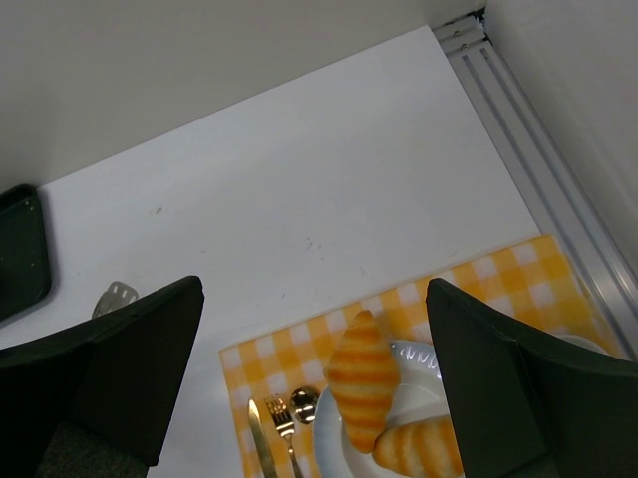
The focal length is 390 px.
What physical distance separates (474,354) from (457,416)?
0.027 meters

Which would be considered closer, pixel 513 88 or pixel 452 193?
pixel 452 193

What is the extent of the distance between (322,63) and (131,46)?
28.7cm

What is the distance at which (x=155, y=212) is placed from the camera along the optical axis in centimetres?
64.6

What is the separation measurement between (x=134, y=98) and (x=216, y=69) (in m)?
0.136

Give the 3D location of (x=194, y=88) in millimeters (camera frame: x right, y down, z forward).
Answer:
(-210, -234, 614)

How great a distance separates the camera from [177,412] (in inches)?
20.98

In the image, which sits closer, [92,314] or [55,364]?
[55,364]

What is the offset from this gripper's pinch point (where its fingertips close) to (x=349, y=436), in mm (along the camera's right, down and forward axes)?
(30, 203, 282)

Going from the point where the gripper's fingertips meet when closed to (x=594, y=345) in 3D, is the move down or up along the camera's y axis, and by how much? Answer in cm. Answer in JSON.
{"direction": "down", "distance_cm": 8.2}

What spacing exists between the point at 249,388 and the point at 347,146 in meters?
0.374

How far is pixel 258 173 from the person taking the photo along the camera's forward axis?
62.2 centimetres

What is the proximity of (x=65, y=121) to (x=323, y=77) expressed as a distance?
1.351ft

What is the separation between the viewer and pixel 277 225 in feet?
1.923

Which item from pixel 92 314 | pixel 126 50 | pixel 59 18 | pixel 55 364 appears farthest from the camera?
pixel 92 314

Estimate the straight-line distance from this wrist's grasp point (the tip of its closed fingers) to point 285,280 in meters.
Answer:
0.414

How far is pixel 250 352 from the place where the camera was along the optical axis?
1.718ft

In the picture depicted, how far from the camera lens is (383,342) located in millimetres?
434

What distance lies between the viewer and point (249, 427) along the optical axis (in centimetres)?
50.1

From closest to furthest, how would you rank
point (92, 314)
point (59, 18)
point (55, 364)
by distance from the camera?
point (55, 364) < point (59, 18) < point (92, 314)

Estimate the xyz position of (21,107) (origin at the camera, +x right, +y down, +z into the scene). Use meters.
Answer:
(-0.437, -0.184, 0.551)

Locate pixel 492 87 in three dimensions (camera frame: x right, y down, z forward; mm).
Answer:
(254, -230, 598)

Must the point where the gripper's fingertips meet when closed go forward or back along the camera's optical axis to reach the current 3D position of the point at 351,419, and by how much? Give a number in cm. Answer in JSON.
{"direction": "forward", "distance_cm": 27.1}

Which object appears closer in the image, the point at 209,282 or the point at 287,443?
the point at 287,443

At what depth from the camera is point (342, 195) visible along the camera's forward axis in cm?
57.7

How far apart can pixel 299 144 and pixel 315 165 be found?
0.048 meters

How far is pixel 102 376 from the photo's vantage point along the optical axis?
0.287 feet
